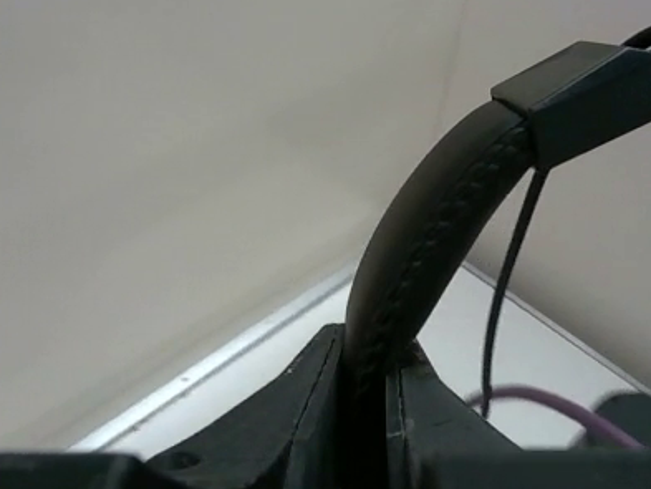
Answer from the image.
Using depth, how far is the headband seen at x=424, y=227 from the spot at x=617, y=166, in cm? Just the number.

72.5

Judge whether the headband seen at x=424, y=227 lies more than 6 centimetres away from the camera. Write 1 for yes and 0 for no.

1

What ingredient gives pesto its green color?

Basil leaves.

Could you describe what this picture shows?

A close view of a black padded headband, apparently from a headset, held between dark gripper fingers, with a thin cable hanging from it and pale surfaces behind.

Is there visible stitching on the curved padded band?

Yes, there is.

Where along the depth axis is the spot at x=254, y=108, counting from the camera, in cm? Just the number.

63.8

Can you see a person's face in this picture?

No, no face is visible.

